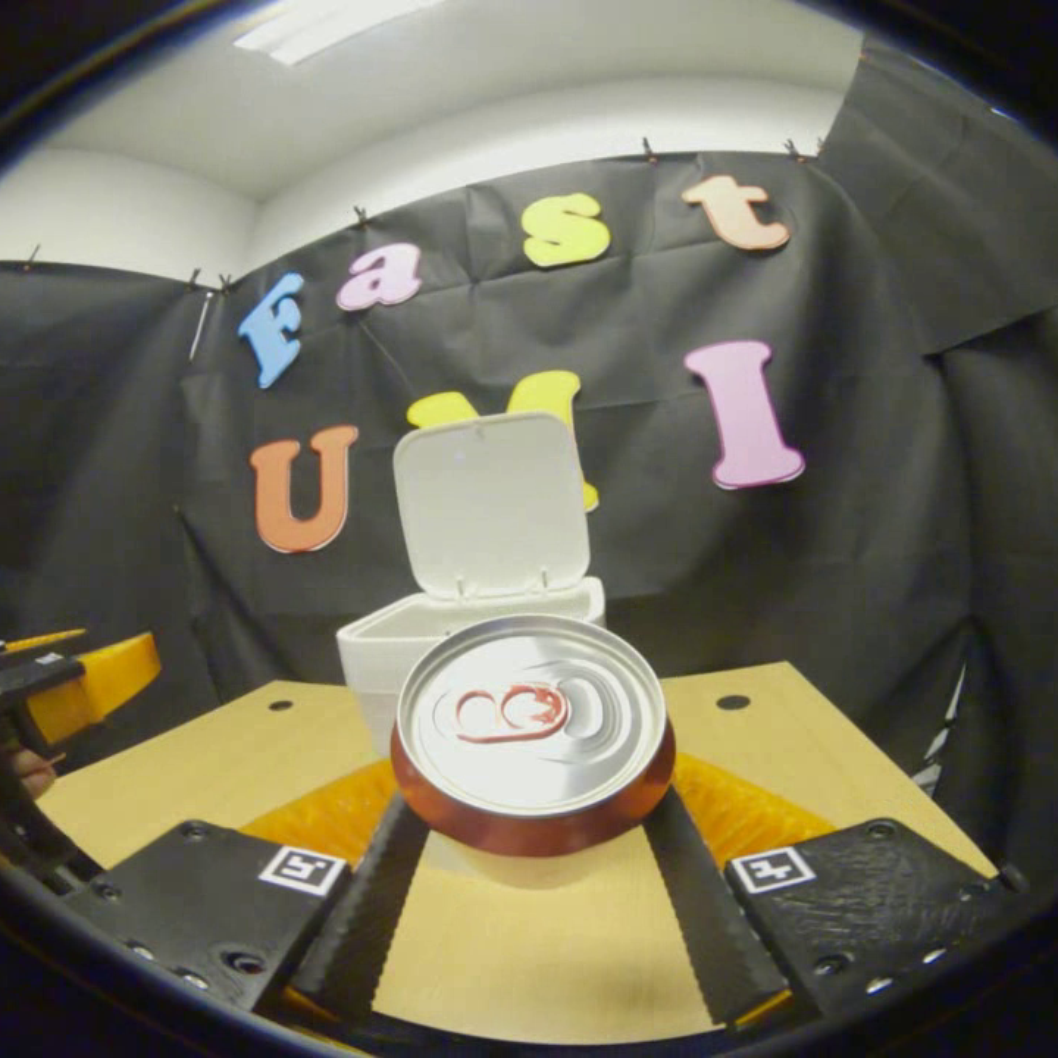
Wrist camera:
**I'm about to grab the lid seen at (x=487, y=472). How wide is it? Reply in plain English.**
About 0.19 metres across.

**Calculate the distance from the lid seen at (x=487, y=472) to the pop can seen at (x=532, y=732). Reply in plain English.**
My estimate is 0.40 metres.

